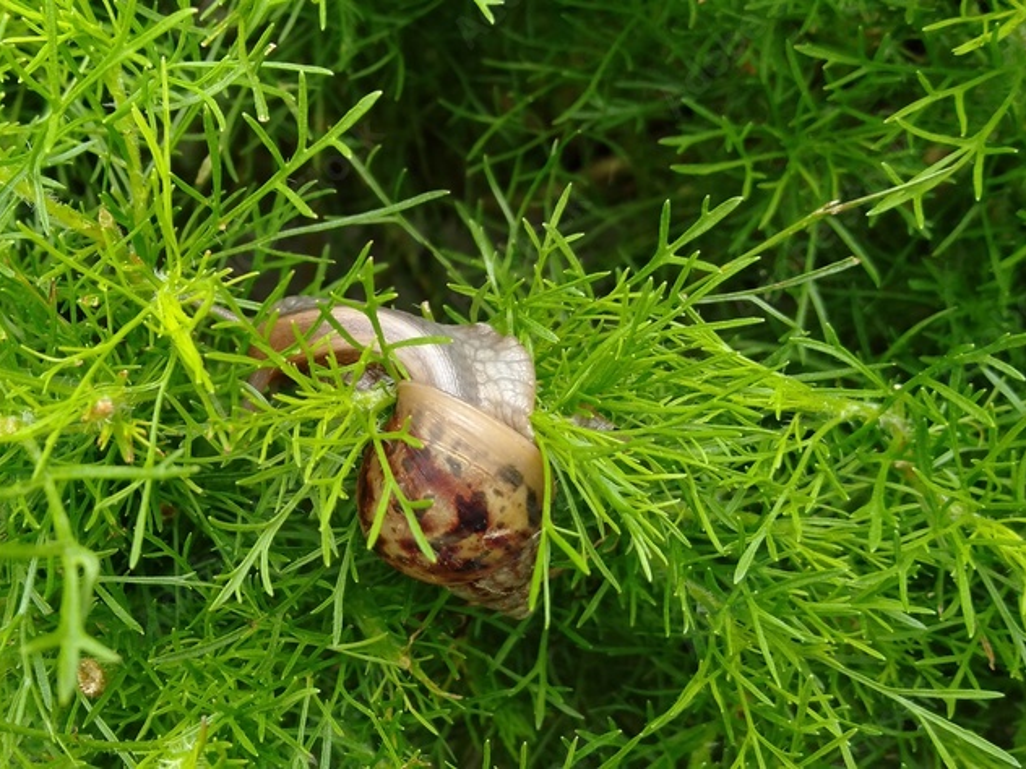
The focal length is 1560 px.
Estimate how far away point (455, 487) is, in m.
0.21
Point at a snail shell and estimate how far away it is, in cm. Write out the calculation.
Location: (450, 453)
Opposite edges: (346, 307), (528, 612)
Size in the image = √((528 - 346)² + (612 - 307)²) = 355 px
True size ≈ 4.8 cm
Depth = focal length × true size / size in the image = 1560 × 4.8 / 355 = 21.1 cm
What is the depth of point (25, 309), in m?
0.22
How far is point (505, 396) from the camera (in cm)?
21.6
